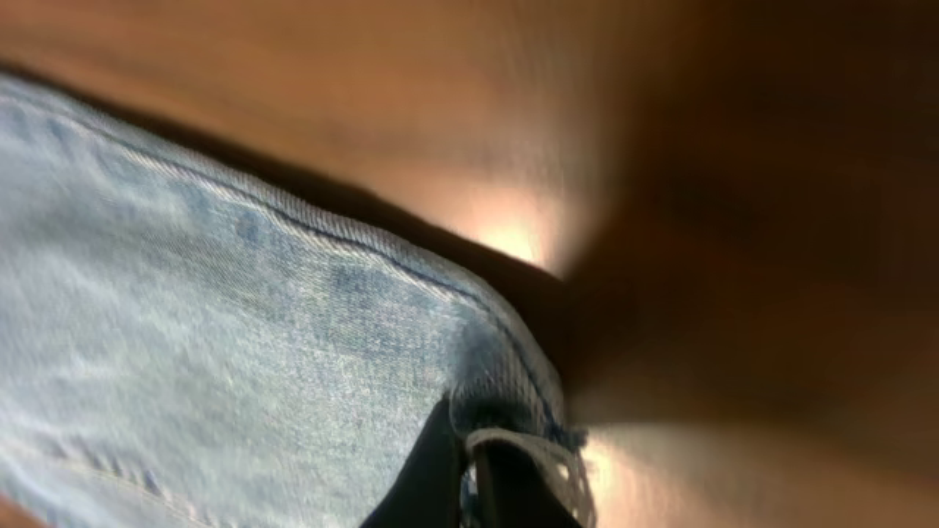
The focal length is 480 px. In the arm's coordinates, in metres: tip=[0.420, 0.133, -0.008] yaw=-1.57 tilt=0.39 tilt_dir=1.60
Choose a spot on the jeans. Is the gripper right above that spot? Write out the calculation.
Jeans: pixel (242, 338)
Spot straight below the gripper: (464, 435)
Gap right in the picture ≈ -0.057 m
Gap up in the picture ≈ 0.008 m
Picture right, in the arm's axes = (cos(yaw), sin(yaw)) = (cos(-1.57), sin(-1.57)) = (0.001, -1.000)
Picture up, in the arm's axes = (-sin(yaw), cos(yaw)) = (1.000, 0.001)
Move = gap right * picture right + gap up * picture up = -0.057 * (0.001, -1.000) + 0.008 * (1.000, 0.001) = (0.008, 0.057) m
Target = tip + move = (0.420, 0.133) + (0.008, 0.057) = (0.428, 0.190) m
Length of the move = sqrt(0.008^2 + 0.057^2) = 0.058 m
Lined up (within 0.02 m)? 0.058 >= 0.02, so no
